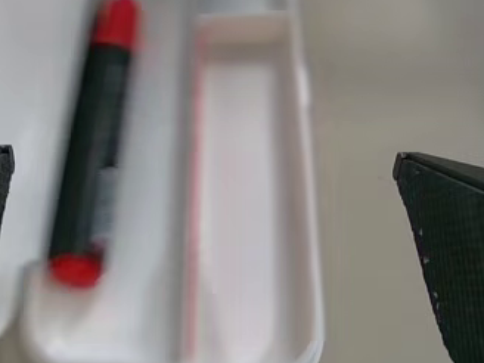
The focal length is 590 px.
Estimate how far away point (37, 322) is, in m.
0.178
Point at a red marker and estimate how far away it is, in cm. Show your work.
Location: (87, 183)
Endpoints: (70, 136), (118, 145)
Size in the image = √((118 - 70)² + (145 - 136)²) = 49 px
Physical size ≈ 1.7 cm
Distance = focal length · physical size / size in the image = 590 · 1.7 / 49 = 20.5 cm
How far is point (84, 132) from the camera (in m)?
0.204
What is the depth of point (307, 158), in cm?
19.9
